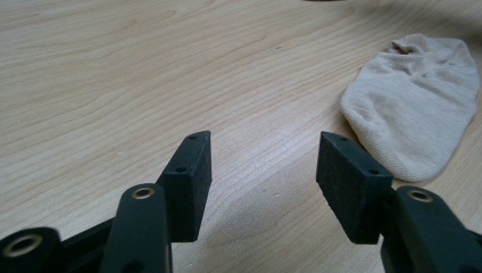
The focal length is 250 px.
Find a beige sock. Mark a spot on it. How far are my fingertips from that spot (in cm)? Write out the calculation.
Where the fingertips would meet: pixel (262, 153), depth ≈ 11.4 cm
Beige sock: pixel (408, 105), depth ≈ 17.2 cm
Ahead = object depth − fingertip depth = 17.2 − 11.4 = 5.8 cm
Right of the fingertips ≈ 10.8 cm
Down from the fingertips ≈ -3.0 cm
Straight-line distance = √(ahead² + right² + down²) = √(5.8² + 10.8² + (-3.0)²) = 12.6 cm
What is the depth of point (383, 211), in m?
0.070
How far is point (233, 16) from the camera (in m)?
0.261
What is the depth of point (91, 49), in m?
0.211
